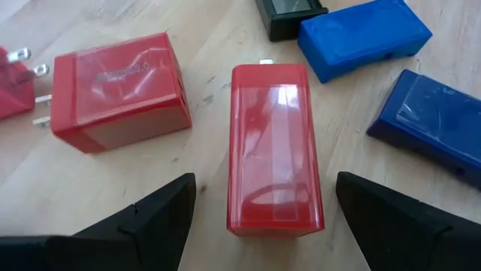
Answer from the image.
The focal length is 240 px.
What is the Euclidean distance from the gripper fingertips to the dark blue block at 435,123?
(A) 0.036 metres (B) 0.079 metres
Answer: B
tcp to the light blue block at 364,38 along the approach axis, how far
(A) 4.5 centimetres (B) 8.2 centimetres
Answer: A
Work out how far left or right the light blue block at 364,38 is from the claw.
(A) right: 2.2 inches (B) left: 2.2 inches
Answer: A
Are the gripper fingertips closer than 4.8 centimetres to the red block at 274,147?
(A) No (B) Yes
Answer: B
